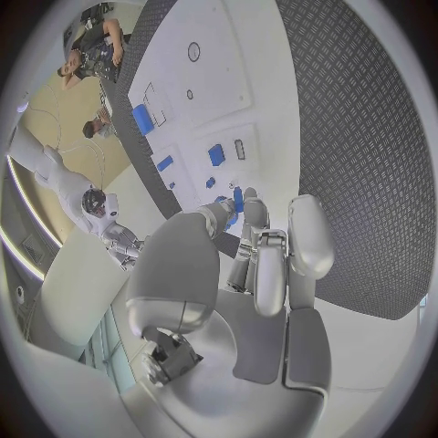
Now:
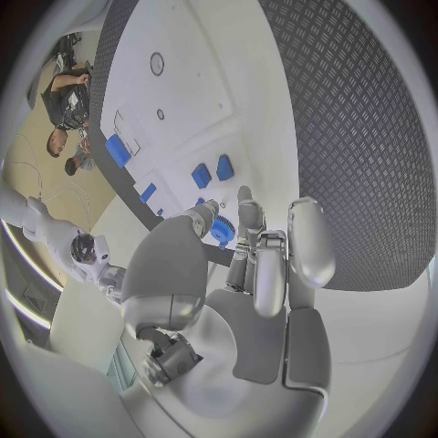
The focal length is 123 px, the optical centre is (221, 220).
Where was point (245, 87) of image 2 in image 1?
[263, 87]
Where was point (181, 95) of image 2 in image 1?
[210, 82]
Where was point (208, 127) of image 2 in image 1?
[229, 114]
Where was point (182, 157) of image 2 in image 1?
[203, 136]
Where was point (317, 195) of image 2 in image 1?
[315, 193]
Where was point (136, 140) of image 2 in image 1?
[163, 112]
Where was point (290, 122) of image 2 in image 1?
[297, 122]
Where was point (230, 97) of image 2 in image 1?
[250, 92]
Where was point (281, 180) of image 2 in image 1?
[285, 172]
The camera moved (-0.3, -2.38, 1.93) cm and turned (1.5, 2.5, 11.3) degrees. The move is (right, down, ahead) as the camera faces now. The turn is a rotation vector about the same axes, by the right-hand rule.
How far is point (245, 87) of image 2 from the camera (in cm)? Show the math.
In image 1: (263, 87)
Lens distortion: too large to triangulate
Estimated depth ≈ 8.0 cm
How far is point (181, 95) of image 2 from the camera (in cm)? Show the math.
In image 1: (210, 82)
Lens distortion: too large to triangulate
Estimated depth ≈ 9.8 cm
